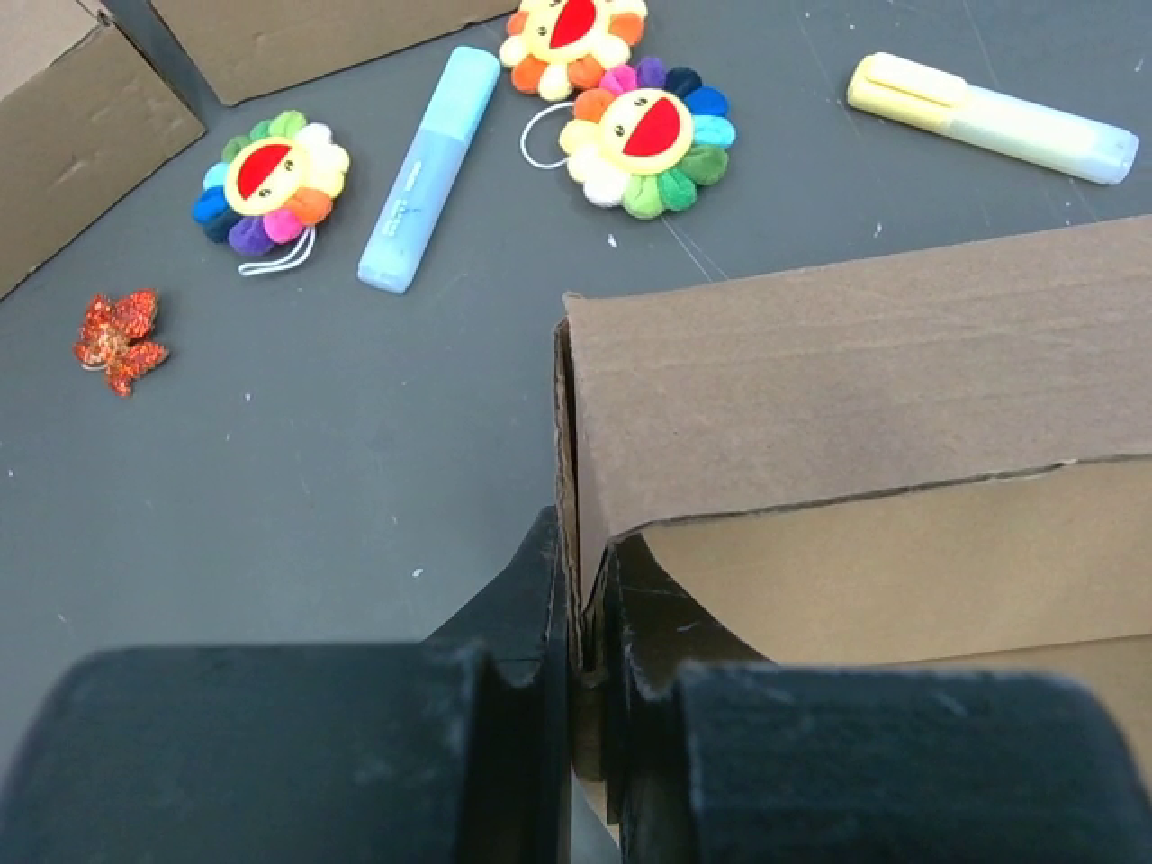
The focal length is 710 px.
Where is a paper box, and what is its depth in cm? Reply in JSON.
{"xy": [882, 458], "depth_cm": 8.8}
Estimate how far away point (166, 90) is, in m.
0.306
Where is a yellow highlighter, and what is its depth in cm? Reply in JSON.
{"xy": [893, 89], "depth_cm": 29.9}
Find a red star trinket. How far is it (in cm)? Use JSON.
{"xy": [114, 323], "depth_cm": 30.0}
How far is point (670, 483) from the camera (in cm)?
8.9
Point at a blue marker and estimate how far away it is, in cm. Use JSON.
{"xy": [418, 197], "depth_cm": 29.9}
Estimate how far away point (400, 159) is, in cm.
32.1
